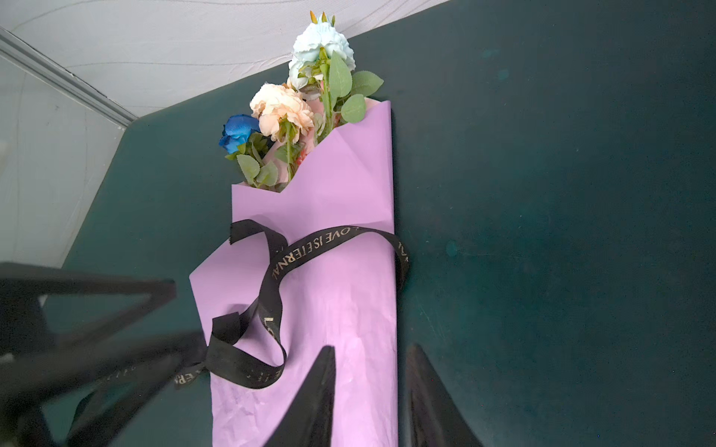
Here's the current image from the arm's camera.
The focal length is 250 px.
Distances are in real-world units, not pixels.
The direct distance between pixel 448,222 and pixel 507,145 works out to 10.4 cm.
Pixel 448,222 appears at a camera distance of 26.8 cm.
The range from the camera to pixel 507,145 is 27.7 cm.
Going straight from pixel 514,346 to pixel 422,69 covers 34.2 cm.
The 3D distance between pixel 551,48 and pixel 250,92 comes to 50.4 cm.
